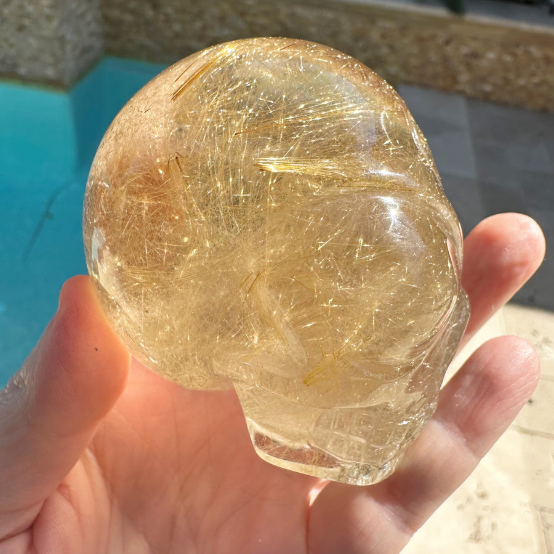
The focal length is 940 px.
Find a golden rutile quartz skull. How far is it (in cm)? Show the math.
Location: (284, 250)
Edge pixels: (179, 63), (397, 460)
Apparent size = sqrt((397 - 179)^2 + (460 - 63)^2) = 453 px
True size: about 9.3 cm
Distance = focal length * true size / apparent size = 940 * 9.3 / 453 = 19.3 cm
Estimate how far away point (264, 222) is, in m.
0.19
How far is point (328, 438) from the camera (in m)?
0.20
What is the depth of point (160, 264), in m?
0.19
